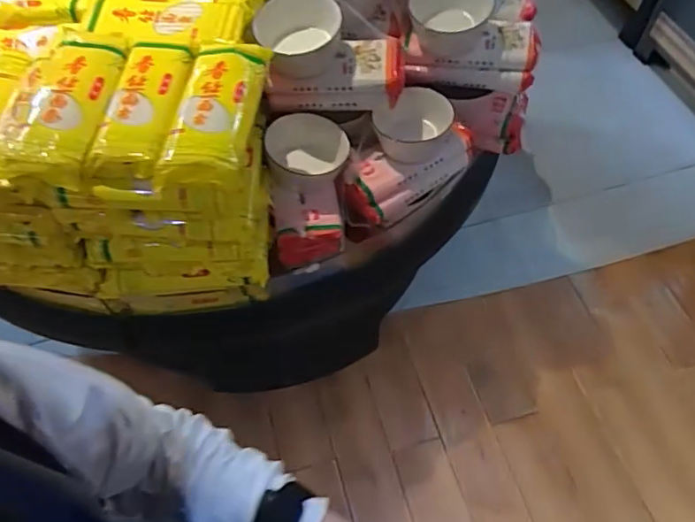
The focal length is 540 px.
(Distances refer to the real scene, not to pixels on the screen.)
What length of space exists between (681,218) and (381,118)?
1.663 m

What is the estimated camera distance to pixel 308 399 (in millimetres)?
1735

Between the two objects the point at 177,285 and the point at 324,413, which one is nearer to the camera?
the point at 177,285

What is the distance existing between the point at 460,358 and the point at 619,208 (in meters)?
0.996

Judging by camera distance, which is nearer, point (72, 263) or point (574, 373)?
point (72, 263)

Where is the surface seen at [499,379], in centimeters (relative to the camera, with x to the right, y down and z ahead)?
(45.7, 35.6, 162.8)

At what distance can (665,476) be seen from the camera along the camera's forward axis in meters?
1.542

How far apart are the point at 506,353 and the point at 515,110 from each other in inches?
32.25

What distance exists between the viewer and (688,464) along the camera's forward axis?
5.116 feet

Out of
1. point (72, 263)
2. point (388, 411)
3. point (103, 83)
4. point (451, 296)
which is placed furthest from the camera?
point (451, 296)

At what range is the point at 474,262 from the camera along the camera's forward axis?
2002 millimetres

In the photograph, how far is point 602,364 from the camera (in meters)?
1.720

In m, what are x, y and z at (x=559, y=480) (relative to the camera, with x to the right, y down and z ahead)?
(0.619, 0.642, 1.578)

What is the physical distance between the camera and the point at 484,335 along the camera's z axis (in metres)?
1.711

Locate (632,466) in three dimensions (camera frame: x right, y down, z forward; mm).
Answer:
(823, 593, 1559)

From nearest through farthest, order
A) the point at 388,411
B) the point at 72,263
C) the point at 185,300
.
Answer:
the point at 72,263 → the point at 185,300 → the point at 388,411

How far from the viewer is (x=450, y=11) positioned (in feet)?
3.436

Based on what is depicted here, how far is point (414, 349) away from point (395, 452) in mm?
328

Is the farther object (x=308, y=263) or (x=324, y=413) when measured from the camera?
(x=324, y=413)

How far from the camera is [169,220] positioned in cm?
79.3

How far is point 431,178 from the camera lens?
1069 mm

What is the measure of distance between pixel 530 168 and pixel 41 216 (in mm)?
1852

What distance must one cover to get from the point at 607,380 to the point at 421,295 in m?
0.643
